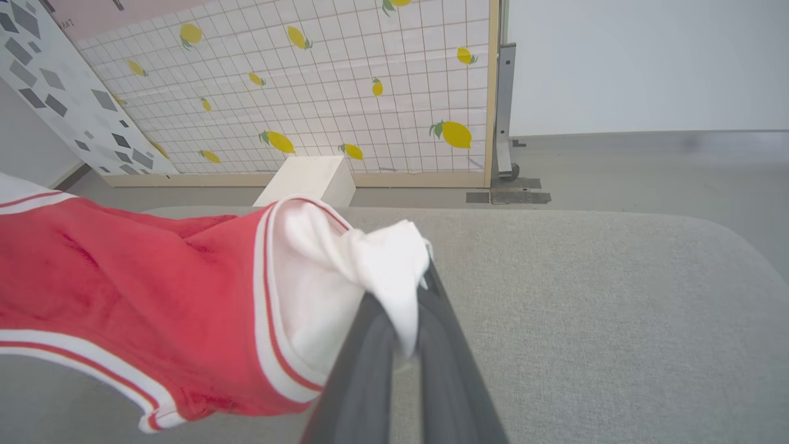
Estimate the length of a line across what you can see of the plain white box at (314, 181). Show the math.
True size ≈ 27.3 cm
Edge pixels: (270, 181), (352, 181)
Apparent size = 352 - 270 = 82 px
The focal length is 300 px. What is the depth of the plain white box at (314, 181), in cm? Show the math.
Distance from the camera = focal length × true size / apparent size = 300 × 27.3 / 82 = 99.9 cm
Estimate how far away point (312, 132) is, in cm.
99.0
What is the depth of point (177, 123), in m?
1.075
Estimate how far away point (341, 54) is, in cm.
78.2
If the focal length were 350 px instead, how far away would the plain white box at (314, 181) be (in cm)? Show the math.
Distance from the camera = focal length × true size / apparent size = 350 × 27.3 / 82 = 116.5 cm
